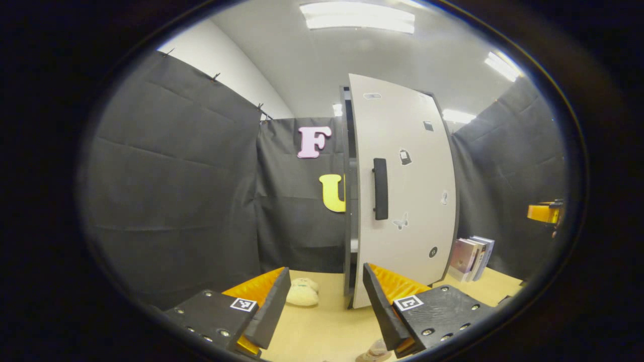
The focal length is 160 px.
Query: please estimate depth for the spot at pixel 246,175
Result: approximately 1147 mm
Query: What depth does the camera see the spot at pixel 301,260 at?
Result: approximately 1087 mm
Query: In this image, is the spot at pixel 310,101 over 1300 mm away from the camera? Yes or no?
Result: yes
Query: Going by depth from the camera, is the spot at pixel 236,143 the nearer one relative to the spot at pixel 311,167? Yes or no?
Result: yes
